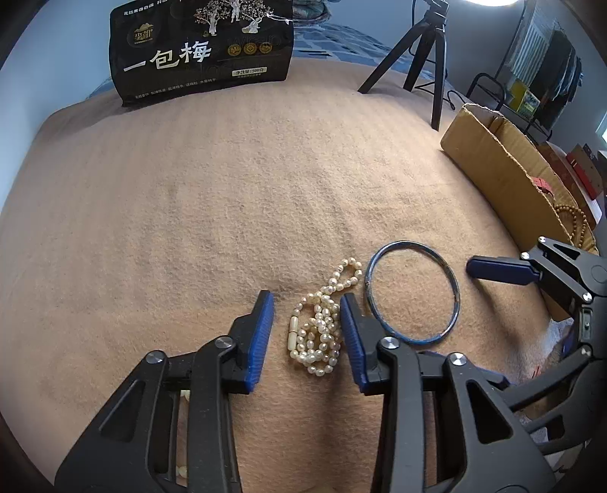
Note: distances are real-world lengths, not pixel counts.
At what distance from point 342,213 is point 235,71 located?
23.6cm

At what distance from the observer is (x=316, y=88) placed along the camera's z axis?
0.857 ft

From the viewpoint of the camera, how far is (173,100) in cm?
21.6

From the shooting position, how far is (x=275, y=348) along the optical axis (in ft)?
0.350

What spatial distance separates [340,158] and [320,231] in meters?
0.077

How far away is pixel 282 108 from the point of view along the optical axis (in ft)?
0.722

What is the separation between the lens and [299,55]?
389 mm

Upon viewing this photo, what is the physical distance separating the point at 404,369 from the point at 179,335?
0.105 metres

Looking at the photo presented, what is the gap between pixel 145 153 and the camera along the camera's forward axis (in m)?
0.165

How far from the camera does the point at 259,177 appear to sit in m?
0.163

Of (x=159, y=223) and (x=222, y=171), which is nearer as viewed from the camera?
(x=159, y=223)

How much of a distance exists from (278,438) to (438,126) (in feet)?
1.211

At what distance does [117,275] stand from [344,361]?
143 mm

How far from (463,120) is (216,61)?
28.9 cm

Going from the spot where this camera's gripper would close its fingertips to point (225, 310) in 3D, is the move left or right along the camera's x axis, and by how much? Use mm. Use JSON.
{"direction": "left", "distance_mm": 41}

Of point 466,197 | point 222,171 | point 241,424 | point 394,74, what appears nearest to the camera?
point 241,424

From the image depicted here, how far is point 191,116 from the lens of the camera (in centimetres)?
19.8

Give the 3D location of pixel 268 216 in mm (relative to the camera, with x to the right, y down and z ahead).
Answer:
(-23, -14, 146)

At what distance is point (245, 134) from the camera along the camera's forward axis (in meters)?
0.188

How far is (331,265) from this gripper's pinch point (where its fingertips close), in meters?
0.026

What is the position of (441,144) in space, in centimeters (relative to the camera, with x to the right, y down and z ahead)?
(16.0, -11.1, 22.3)

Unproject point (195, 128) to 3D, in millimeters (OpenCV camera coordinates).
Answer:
(-104, -106, 188)

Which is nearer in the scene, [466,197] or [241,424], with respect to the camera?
[241,424]

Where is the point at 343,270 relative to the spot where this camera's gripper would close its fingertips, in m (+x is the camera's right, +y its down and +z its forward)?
(0.023, -0.017, 0.003)

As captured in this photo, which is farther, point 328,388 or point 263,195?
point 263,195

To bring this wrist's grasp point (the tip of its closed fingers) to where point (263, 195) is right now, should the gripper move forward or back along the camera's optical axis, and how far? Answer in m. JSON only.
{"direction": "forward", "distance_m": 0.024}

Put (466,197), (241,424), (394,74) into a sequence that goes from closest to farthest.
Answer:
(241,424) → (466,197) → (394,74)
